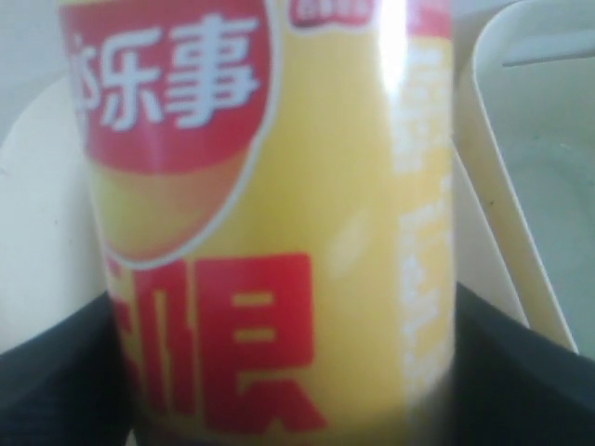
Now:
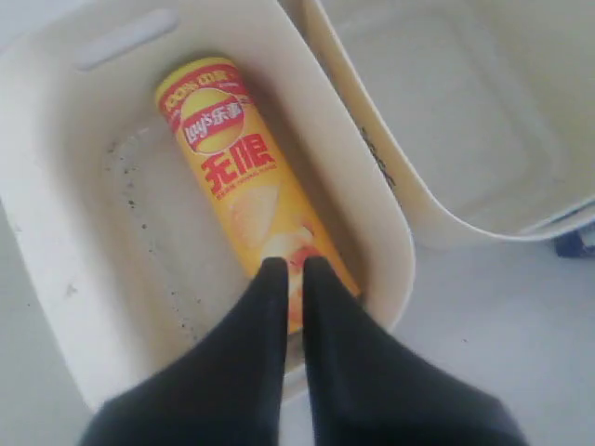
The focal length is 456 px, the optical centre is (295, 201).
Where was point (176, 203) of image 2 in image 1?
hidden
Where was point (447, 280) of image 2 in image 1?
out of view
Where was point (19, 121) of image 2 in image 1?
[52, 154]
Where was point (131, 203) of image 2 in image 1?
hidden
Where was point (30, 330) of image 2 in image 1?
out of view
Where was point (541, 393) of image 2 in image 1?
out of view
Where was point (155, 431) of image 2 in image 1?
on the gripper
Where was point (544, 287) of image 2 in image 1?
out of view
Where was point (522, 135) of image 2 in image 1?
out of view
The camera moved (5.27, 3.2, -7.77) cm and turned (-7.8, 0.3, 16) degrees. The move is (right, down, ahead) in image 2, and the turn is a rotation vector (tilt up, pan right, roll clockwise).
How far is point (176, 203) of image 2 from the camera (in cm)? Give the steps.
Same point in image 1: hidden, so can't triangulate
Depth: about 40.1 cm
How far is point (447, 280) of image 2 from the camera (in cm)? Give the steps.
Same point in image 1: out of view, so can't triangulate
Depth: about 37.7 cm
